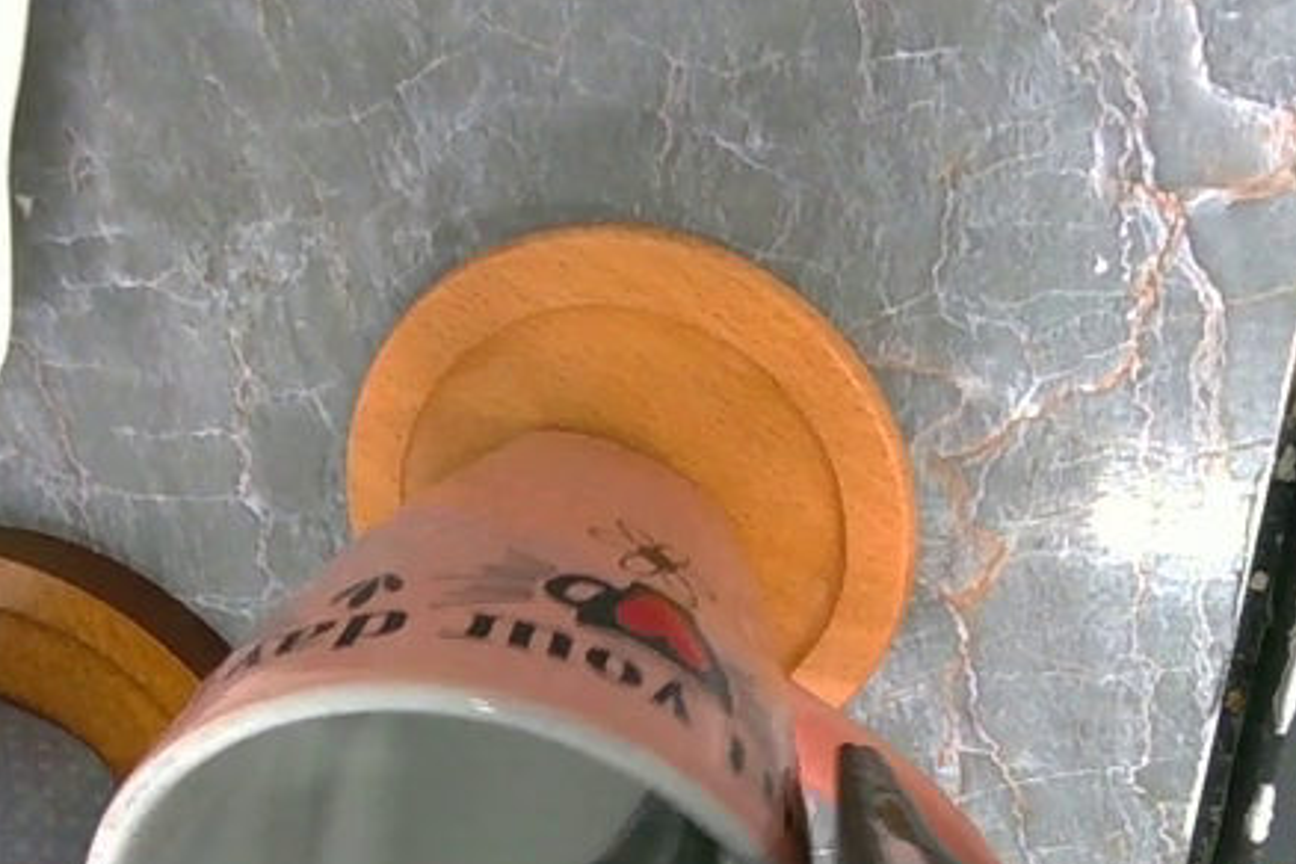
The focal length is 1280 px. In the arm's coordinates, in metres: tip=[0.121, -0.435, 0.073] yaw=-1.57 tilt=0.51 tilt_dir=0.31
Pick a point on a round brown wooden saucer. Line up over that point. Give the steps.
Round brown wooden saucer: pixel (602, 332)
Where the gripper would land: (836, 593)
Offset right in the image ≈ -0.035 m
Offset up in the image ≈ 0.039 m
Image right, in the arm's axes = (cos(yaw), sin(yaw)) = (cos(-1.57), sin(-1.57)) = (0.001, -1.000)
Image up, in the arm's axes = (-sin(yaw), cos(yaw)) = (1.000, 0.001)
Move = offset right × image right + offset up × image up = -0.035 × (0.001, -1.000) + 0.039 × (1.000, 0.001) = (0.039, 0.035) m
New position = tip + move = (0.121, -0.435) + (0.039, 0.035) = (0.160, -0.400) m
Distance to move = √(0.039² + 0.035²) = 0.052 m
Lined up already (within 0.02 m)? 0.052 ≥ 0.02, so no
